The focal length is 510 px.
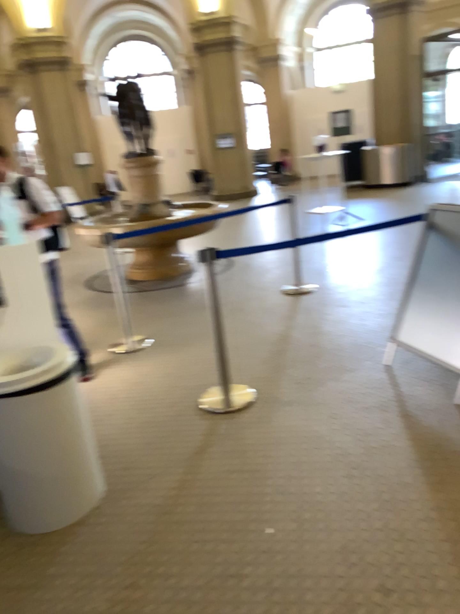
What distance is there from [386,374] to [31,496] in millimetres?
2149

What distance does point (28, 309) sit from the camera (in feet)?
8.13

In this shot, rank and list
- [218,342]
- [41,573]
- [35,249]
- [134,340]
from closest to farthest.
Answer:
1. [41,573]
2. [35,249]
3. [218,342]
4. [134,340]

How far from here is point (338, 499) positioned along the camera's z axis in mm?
2172

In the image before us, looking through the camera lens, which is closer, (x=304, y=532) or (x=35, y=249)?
(x=304, y=532)

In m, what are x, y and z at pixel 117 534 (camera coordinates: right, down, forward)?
(-0.48, 0.97, 2.13)

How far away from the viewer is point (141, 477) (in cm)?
248

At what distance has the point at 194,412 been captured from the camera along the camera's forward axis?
9.98 ft

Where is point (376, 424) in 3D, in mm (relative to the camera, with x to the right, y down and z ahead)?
(770, 632, 2680)

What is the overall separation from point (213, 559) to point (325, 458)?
0.77 metres

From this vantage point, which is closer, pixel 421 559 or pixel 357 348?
pixel 421 559

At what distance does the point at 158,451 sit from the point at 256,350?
4.38 ft

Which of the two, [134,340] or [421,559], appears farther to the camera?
[134,340]

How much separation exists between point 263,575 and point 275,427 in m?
1.01

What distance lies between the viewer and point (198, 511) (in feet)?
7.21

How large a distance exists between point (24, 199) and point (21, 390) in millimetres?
1976

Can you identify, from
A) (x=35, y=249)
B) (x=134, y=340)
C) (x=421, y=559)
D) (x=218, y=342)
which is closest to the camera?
(x=421, y=559)

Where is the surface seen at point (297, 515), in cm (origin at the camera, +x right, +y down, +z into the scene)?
(28, 88, 211)

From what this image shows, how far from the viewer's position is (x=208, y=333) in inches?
172

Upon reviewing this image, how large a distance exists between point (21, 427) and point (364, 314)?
3.03m

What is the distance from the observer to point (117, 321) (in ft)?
16.0

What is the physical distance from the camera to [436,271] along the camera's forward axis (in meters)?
3.04

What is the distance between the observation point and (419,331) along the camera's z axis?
305 cm
